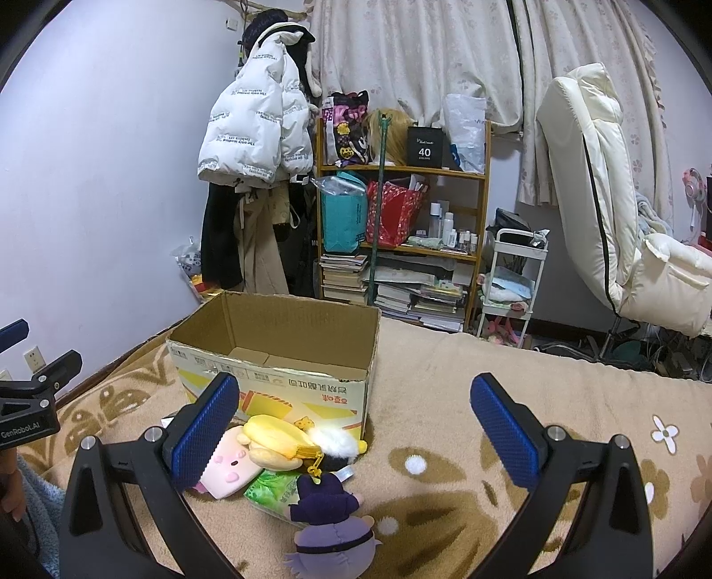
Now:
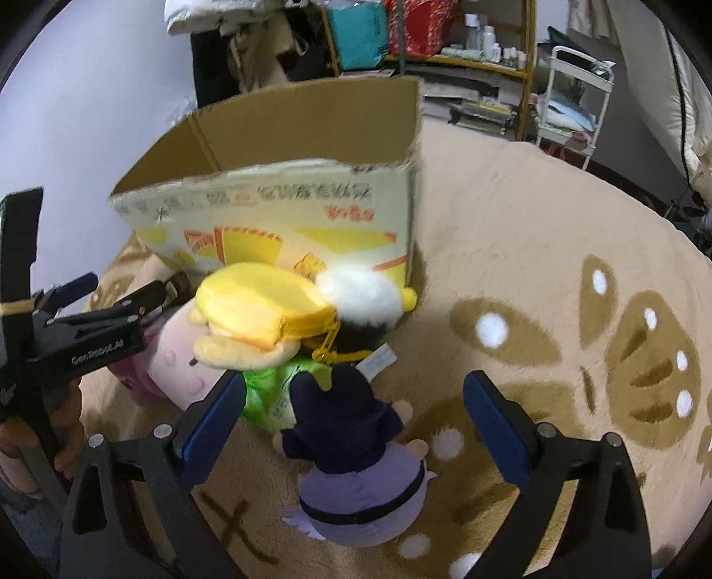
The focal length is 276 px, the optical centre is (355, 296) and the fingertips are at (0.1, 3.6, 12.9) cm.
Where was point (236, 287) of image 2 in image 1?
[273, 428]
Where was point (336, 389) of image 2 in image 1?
[323, 483]
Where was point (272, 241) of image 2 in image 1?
[286, 406]
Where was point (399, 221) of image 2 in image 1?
[359, 405]
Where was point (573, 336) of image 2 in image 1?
[476, 464]
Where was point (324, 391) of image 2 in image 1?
[316, 484]
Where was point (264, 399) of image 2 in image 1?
[274, 492]
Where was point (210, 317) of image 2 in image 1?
[256, 439]
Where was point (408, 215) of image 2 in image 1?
[363, 403]
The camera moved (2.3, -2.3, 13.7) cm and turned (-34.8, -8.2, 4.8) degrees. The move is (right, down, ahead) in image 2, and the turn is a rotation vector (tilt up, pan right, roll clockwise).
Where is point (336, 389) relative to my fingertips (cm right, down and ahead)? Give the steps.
In image 1: (323, 483)
Lens distortion: too large to triangulate
Depth by eye ~ 12.5 cm
Right of the camera ~ -0.9 cm
Down from the camera ~ 4.4 cm
Offset = (right, down, depth) - fingertips = (-0.9, 4.4, 12.5) - (0.1, 3.6, 12.9) = (-1.0, 0.8, -0.4) cm
Would the fingertips close on that exact spot? yes
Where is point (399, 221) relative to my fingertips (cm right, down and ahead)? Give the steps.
In image 1: (359, 405)
Lens distortion: small
Without the rotation = (359, 405) rotated by (34.8, 8.2, -4.8) degrees = (401, 229)
Shift in y = 229 - 221 = 8 px, too small to triangulate
Depth by eye ~ 13.4 cm
Right of the camera = (x - centre x) * depth / focal length = (399 - 355) * 13.4 / 276 = 2.1 cm
Down from the camera = (y - centre y) * depth / focal length = (221 - 296) * 13.4 / 276 = -3.6 cm
Offset = (right, down, depth) - fingertips = (2.1, -3.6, 13.4) - (0.1, 3.6, 12.9) = (2.0, -7.2, 0.5) cm
Would the fingertips close on that exact spot? no
